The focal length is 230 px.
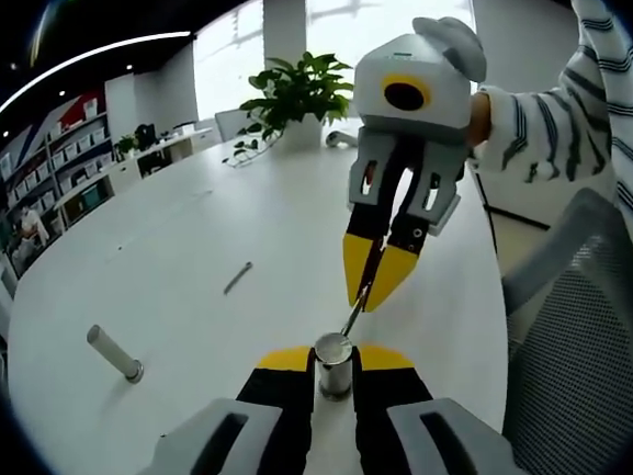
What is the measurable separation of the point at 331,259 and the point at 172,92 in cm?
510.0

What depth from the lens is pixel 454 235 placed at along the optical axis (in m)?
0.30

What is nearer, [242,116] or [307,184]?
[307,184]

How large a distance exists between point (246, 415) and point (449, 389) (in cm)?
15.9

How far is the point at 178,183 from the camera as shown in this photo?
23.97 inches

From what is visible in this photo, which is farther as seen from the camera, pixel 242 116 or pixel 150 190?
pixel 242 116

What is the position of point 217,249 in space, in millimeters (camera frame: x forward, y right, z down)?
(306, -139, 16)

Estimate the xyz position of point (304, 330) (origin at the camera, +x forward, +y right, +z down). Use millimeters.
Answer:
(194, -11, 82)

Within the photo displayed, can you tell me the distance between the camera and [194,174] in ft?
2.18

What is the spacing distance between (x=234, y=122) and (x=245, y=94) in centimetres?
185.6

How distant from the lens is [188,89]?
3114 millimetres

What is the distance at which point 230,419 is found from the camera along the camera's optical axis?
0.160 feet

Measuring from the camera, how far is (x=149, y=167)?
2.95 metres

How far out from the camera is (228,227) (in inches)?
13.97

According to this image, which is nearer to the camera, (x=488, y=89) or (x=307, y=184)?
(x=488, y=89)

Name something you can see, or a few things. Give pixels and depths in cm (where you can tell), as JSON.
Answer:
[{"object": "metal pin", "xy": [334, 373], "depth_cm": 11.4}, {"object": "cotter pin", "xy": [352, 316]}]

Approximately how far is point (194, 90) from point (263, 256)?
4361 mm

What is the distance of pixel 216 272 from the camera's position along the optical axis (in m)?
0.27
